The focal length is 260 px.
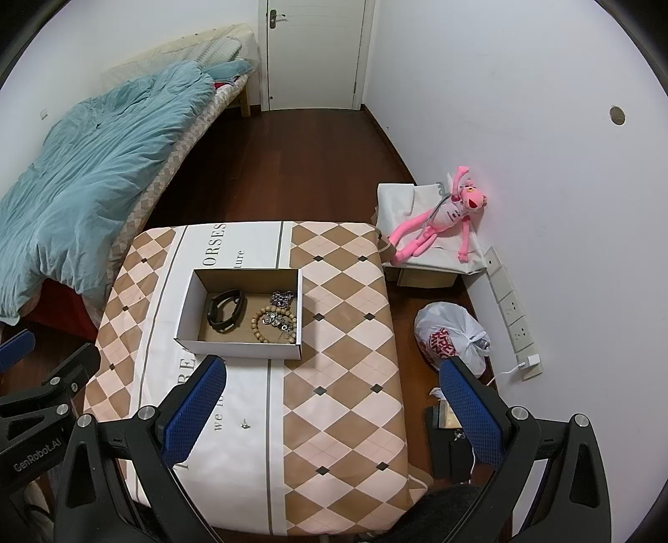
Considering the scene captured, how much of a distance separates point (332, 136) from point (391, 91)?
0.559 meters

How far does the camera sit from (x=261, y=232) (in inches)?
20.14

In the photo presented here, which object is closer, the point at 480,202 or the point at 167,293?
the point at 167,293

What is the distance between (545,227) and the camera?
49.3 centimetres

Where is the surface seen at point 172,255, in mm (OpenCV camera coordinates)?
(-335, -59, 465)

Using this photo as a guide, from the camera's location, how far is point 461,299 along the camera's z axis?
3.068 feet

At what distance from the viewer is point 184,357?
359mm

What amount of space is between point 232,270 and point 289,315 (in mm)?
116

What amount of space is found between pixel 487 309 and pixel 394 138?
4.189 feet

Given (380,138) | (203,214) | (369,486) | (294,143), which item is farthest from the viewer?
(380,138)

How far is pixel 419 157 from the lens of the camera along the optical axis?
1.182 meters

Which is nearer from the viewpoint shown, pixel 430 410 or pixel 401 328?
pixel 430 410

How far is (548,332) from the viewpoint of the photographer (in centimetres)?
49.9

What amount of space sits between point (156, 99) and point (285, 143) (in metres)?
0.953

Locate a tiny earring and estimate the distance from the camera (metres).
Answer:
(244, 424), 0.316 metres

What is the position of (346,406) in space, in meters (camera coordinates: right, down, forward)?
(0.021, 0.177, 0.343)

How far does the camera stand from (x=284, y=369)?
368mm

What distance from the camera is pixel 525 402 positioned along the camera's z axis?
1.819 ft
